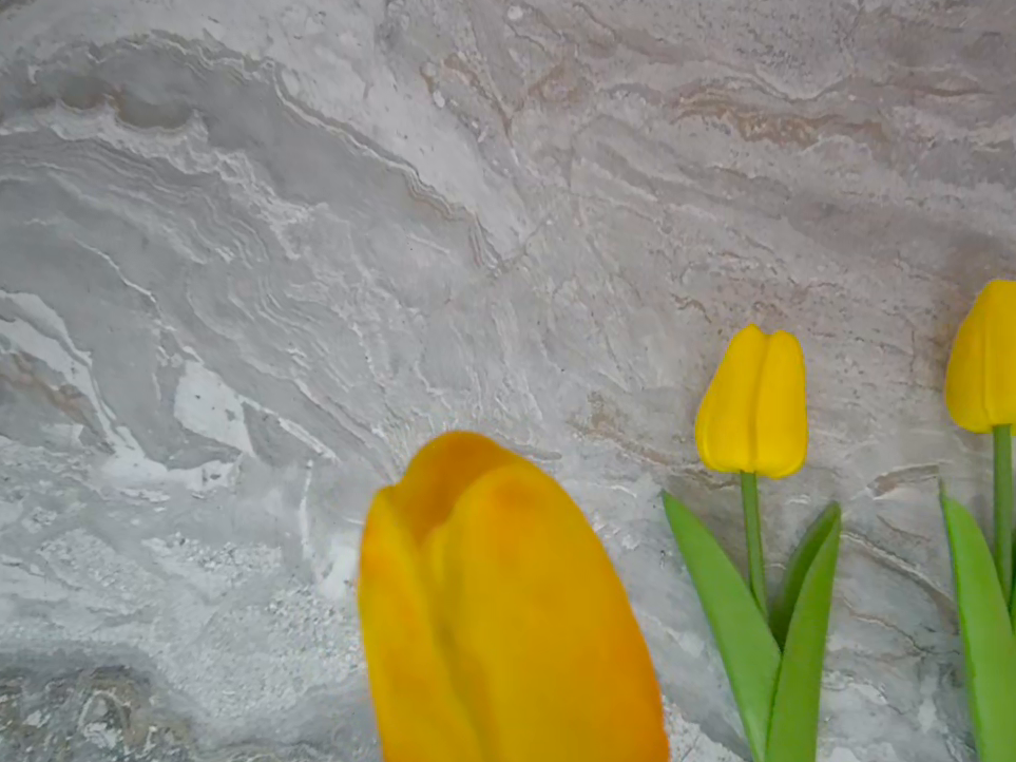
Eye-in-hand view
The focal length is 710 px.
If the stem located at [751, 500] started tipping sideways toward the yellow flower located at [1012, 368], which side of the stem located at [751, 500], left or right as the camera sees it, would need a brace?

Right.

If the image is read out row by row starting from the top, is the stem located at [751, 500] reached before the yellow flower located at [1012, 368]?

No.

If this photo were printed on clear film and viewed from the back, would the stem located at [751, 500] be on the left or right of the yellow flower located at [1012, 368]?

Right.

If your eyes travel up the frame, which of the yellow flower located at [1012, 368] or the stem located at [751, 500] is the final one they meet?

The yellow flower.

